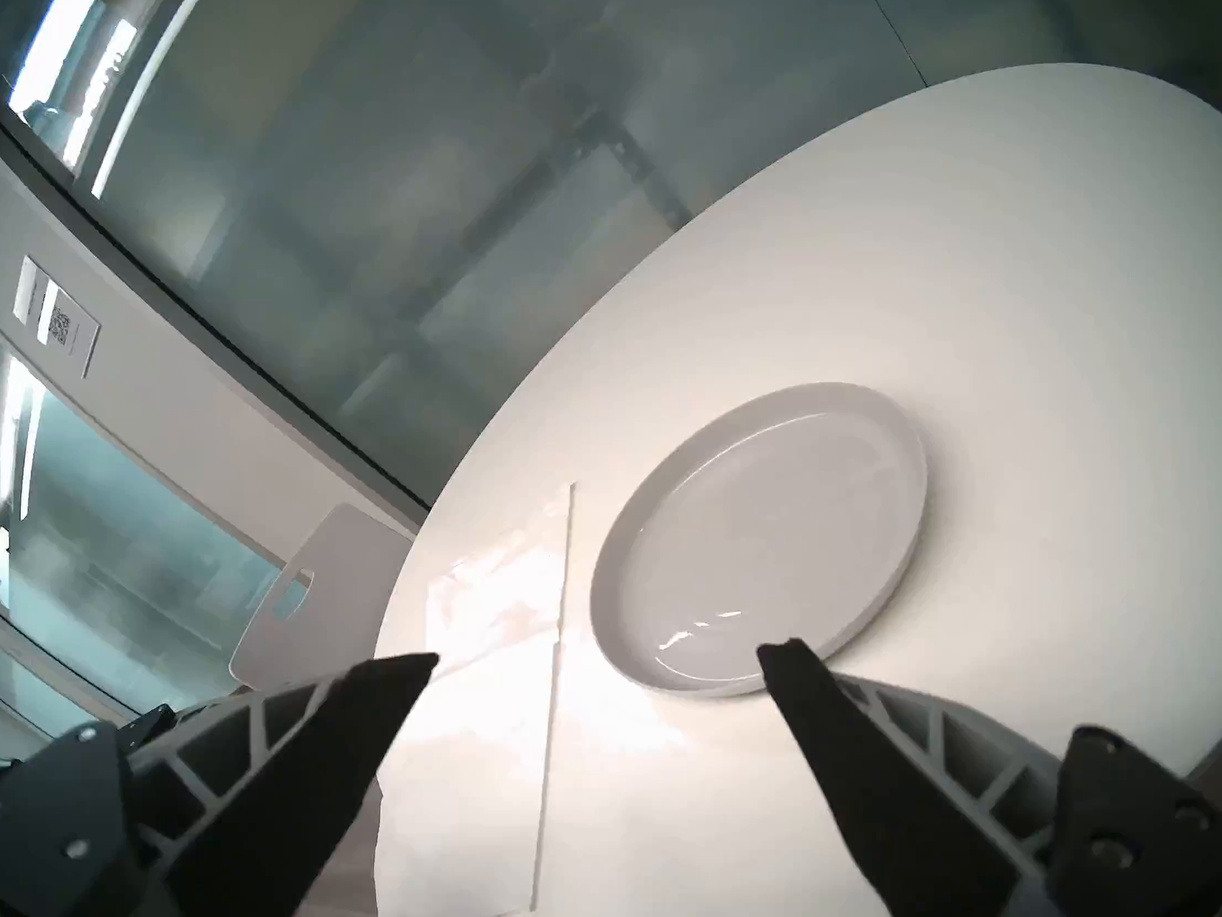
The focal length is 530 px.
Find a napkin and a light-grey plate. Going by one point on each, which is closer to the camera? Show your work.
Napkin: pixel (490, 748), depth ~ 31.0 cm
Light-grey plate: pixel (765, 536), depth ~ 26.5 cm
Depths: 26.5 < 31.0
Closer: light-grey plate
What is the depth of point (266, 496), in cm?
134.8
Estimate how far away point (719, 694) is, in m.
0.22
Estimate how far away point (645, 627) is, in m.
0.28
